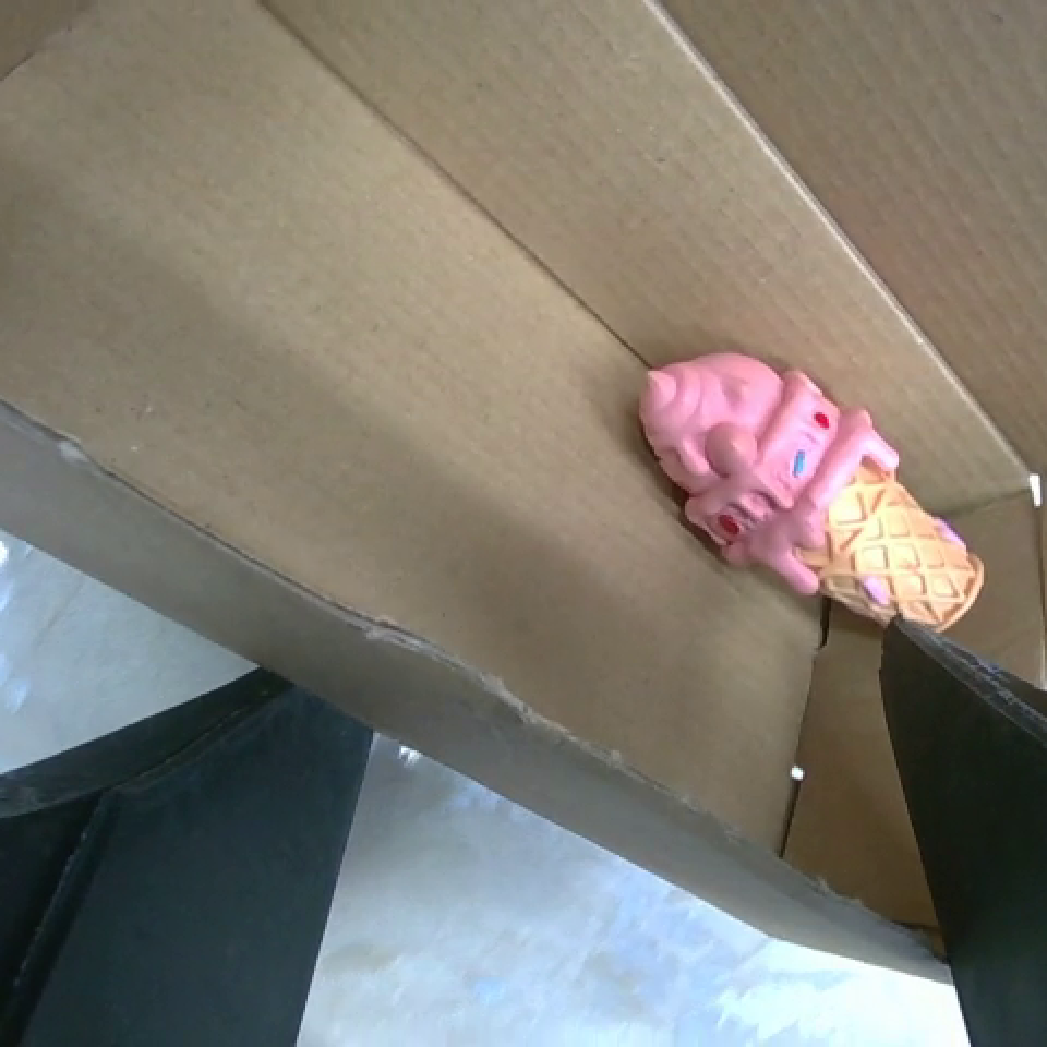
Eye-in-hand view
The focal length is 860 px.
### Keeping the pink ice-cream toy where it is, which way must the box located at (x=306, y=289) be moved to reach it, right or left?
Right

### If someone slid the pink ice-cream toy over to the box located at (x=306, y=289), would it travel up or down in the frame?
Up

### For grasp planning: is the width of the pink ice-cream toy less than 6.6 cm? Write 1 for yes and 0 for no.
1

